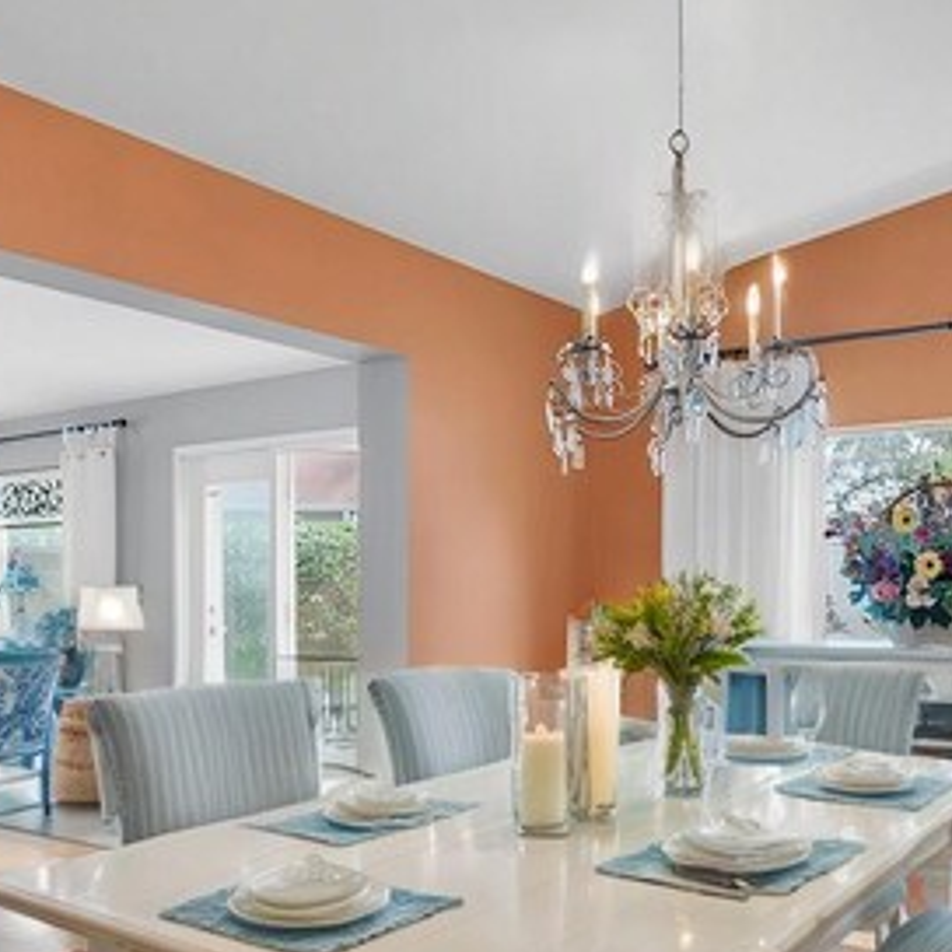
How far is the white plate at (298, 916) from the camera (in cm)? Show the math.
Opposite edges: (226, 907), (388, 904)
Real size ≈ 20.8 cm
Size in the image = √((388 - 226)² + (907 - 904)²) = 162 px
Focal length ≈ 1110 px
Depth = focal length · real size / size in the image = 1110 · 20.8 / 162 = 142.5 cm
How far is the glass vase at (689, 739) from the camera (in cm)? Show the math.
Opposite edges: (690, 683), (691, 798)
Real size ≈ 23.2 cm
Size in the image = √((691 - 690)² + (798 - 683)²) = 115 px
Depth = focal length · real size / size in the image = 1110 · 23.2 / 115 = 223.9 cm
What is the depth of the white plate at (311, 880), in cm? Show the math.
Opposite edges: (234, 899), (366, 875)
Real size ≈ 17.6 cm
Size in the image = √((366 - 234)² + (899 - 875)²) = 134 px
Depth = focal length · real size / size in the image = 1110 · 17.6 / 134 = 145.8 cm
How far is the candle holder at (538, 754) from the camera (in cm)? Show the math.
Opposite edges: (542, 672), (542, 836)
Real size ≈ 28.2 cm
Size in the image = 836 - 672 = 164 px
Depth = focal length · real size / size in the image = 1110 · 28.2 / 164 = 190.9 cm
